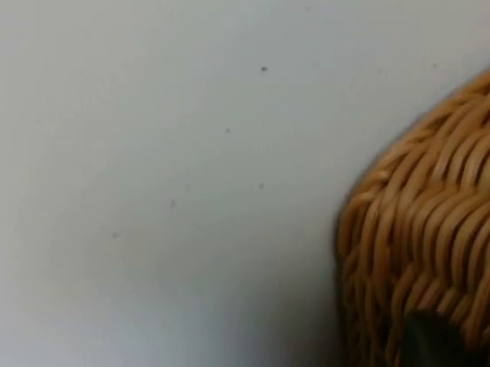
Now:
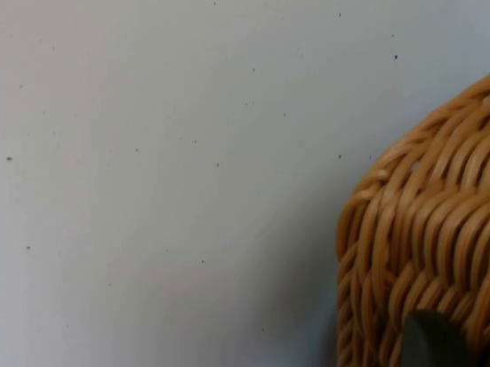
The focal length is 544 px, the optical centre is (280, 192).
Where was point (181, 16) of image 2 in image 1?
out of view
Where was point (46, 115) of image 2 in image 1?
[305, 8]
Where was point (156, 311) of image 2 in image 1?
hidden
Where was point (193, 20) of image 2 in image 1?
out of view
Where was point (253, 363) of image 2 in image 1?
hidden
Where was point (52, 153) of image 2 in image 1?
[304, 61]
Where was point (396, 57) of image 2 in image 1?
out of view
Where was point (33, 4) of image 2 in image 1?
out of view
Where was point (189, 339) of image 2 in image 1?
hidden
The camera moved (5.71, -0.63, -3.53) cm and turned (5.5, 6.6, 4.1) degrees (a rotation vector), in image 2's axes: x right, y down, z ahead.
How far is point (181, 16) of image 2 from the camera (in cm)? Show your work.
In image 1: out of view, so can't triangulate
Depth by eye: about 19.0 cm
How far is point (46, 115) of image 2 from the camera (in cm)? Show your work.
In image 1: (305, 8)
Lens distortion: small
With the camera's turn undone = (305, 8) rotated by (-5.5, -6.6, -4.1) degrees = (231, 65)
Parallax in x = 231 - 46 = 185 px
Pixels from centre = 231 - 280 = -49 px
Depth = (focal length * move right - pixels from centre * move ahead) / parallax = (544 * 5.71 - (-49) * (-3.53)) / 185 = (3106.24 - 172.97) / 185 = 2933.27 / 185 = 15.9 cm
